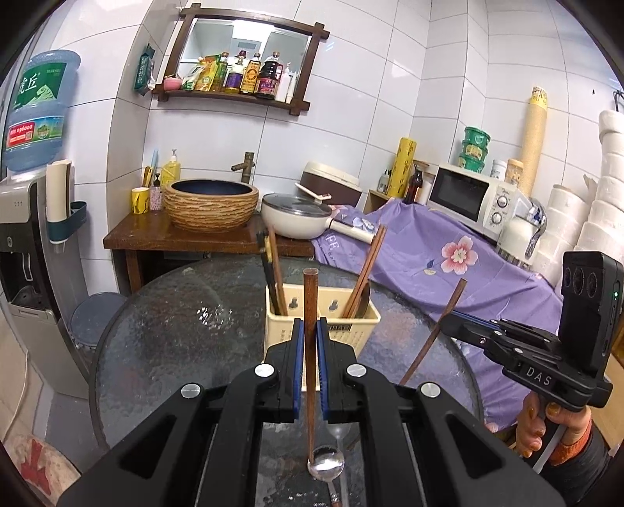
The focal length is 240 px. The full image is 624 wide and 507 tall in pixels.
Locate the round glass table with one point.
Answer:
(175, 332)

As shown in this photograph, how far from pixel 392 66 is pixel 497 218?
1089 millimetres

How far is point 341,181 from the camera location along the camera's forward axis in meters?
1.052

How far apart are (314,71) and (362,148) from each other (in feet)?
1.731

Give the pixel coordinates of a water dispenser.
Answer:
(23, 242)

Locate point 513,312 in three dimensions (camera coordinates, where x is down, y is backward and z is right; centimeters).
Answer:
(16.3, -56.1, 65.9)

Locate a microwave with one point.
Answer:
(468,197)

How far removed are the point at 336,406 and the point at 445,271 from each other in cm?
91.9

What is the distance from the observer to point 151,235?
690mm

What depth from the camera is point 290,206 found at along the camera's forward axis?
849 millimetres

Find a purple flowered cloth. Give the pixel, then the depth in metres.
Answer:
(448, 265), 0.831 metres

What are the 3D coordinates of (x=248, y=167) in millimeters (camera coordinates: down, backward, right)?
(-443, -1023, -292)

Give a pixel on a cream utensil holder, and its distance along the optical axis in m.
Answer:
[353, 325], 0.283 m

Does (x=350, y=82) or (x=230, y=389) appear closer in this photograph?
(x=230, y=389)

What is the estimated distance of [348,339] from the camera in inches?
11.61

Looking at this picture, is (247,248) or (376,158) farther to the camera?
(376,158)

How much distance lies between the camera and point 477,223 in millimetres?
821

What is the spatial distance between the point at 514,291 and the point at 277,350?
2.733 feet

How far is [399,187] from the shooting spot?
1.223 meters

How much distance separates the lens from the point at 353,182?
3.678ft

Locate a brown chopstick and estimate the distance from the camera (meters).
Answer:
(311, 304), 0.120 meters

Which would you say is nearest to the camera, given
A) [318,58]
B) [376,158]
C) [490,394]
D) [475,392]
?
[475,392]

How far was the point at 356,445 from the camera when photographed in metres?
0.263
